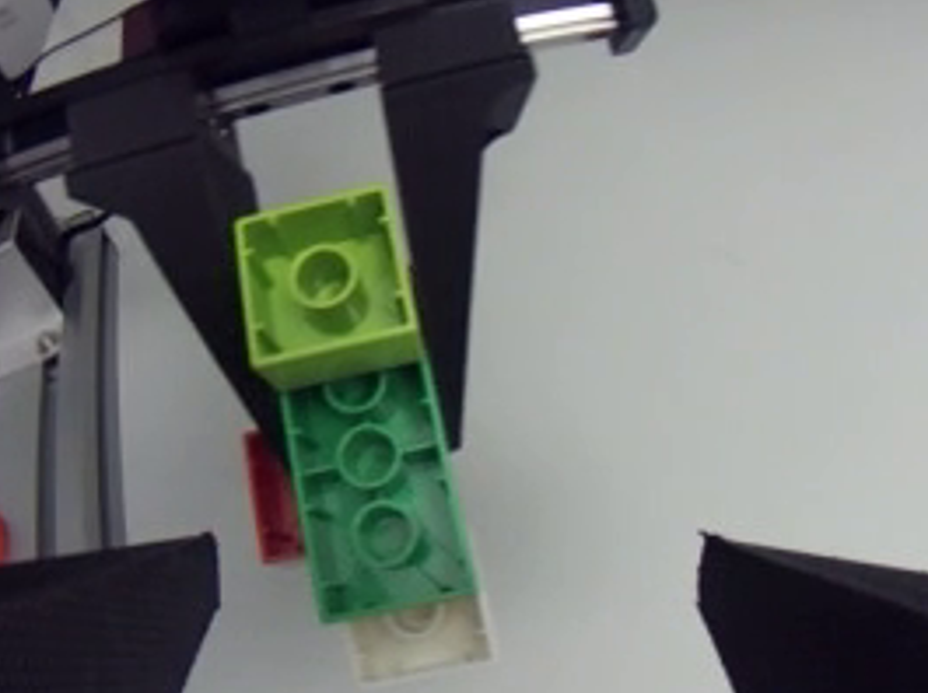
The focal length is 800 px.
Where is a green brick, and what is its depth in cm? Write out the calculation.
Location: (334, 327)
Edges: (302, 203), (342, 377)
Apparent size = sqrt((342 - 302)^2 + (377 - 203)^2) = 179 px
True size ≈ 3.6 cm
Depth = focal length * true size / apparent size = 800 * 3.6 / 179 = 16.1 cm
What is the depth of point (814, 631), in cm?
7.7
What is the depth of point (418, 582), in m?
0.152
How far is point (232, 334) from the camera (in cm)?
15.6
